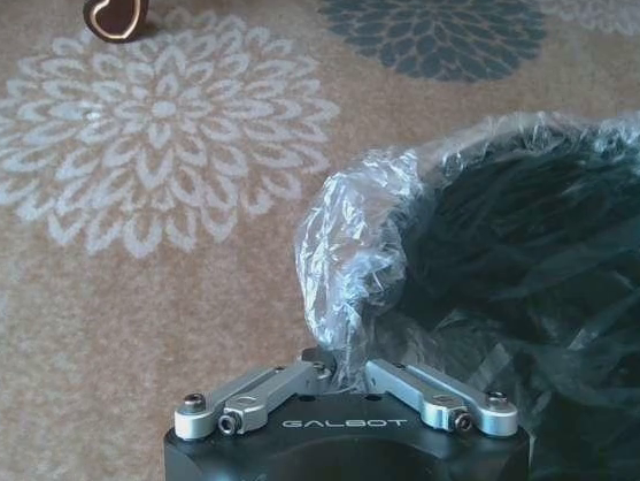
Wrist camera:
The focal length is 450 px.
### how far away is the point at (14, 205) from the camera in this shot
about 49.5 centimetres

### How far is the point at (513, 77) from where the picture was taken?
about 68.8 centimetres

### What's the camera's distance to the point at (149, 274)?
about 46.4 centimetres

